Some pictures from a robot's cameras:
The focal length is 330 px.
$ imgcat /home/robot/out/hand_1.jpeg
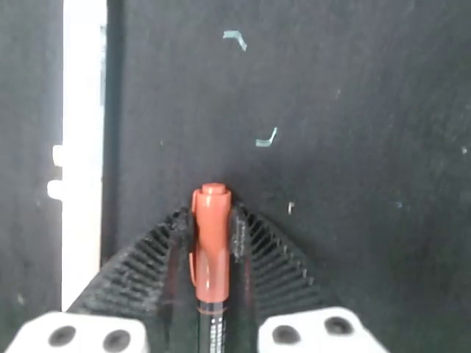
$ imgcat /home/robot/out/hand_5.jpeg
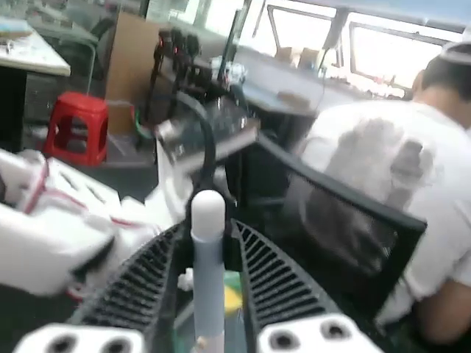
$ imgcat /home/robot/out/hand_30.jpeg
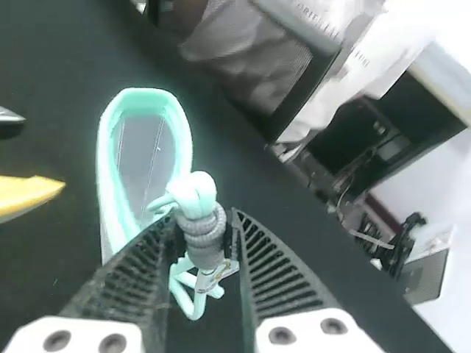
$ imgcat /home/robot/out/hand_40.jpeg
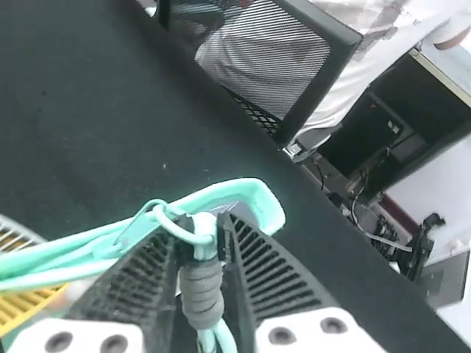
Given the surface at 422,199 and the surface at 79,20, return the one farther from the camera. surface at 422,199
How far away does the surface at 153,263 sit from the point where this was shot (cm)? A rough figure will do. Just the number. 10
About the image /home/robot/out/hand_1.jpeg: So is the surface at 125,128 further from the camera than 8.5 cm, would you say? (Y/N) Y.
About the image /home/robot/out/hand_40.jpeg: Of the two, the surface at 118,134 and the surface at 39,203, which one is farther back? surface at 118,134
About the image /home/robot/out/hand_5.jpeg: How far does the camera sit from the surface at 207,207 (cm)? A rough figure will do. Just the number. 12
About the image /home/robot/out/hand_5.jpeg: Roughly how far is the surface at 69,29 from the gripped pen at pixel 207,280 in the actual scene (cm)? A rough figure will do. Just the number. 230
